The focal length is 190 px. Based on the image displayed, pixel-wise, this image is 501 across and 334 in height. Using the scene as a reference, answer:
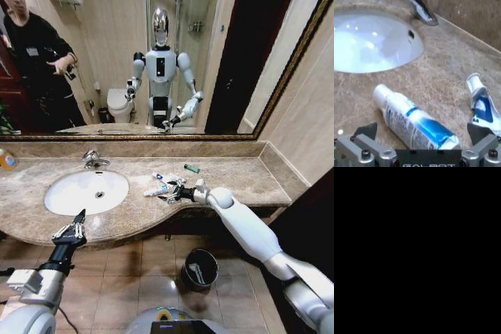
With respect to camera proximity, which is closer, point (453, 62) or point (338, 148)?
point (338, 148)

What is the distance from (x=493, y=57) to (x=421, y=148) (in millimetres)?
312

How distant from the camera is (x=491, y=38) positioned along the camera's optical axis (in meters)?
0.493

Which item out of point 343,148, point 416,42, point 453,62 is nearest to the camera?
point 343,148

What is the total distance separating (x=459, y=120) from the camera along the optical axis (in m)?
0.291

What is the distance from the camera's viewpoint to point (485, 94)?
0.983 feet

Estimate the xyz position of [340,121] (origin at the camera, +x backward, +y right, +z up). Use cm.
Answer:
(-27.1, -11.0, -4.1)

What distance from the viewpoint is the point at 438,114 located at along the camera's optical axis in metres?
0.298

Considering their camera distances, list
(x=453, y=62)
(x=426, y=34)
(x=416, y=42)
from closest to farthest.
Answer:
(x=453, y=62)
(x=426, y=34)
(x=416, y=42)

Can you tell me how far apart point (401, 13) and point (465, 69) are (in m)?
0.388

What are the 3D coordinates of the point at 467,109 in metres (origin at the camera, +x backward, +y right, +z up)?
(-0.310, 0.080, -0.031)

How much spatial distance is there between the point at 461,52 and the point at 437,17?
236 mm

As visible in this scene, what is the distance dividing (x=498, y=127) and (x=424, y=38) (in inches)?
11.97

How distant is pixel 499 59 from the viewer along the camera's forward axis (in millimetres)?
446

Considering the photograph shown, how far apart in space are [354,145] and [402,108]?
0.356 feet

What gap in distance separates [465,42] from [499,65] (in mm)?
117

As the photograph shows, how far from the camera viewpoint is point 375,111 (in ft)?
0.952

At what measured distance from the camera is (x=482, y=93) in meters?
0.300

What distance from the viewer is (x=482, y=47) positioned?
0.494 meters

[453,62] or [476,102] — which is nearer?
[476,102]

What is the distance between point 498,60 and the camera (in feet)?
1.453

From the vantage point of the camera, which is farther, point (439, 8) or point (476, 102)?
point (439, 8)

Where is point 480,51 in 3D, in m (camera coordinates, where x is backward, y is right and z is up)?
(-0.479, 0.159, 0.061)
